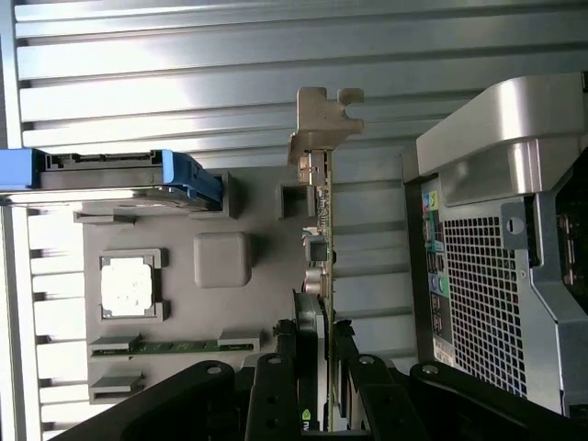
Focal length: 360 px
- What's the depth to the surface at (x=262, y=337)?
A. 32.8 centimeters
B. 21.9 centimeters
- A.
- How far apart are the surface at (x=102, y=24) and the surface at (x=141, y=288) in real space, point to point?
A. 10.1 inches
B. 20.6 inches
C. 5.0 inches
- A.
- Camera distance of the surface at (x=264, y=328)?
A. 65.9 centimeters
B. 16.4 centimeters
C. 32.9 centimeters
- C.
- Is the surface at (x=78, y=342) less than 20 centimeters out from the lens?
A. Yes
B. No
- B.
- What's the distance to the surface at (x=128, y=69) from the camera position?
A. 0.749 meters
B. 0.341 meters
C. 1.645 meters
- B.
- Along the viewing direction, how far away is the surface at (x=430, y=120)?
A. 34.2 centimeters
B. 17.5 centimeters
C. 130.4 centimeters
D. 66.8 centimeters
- A.
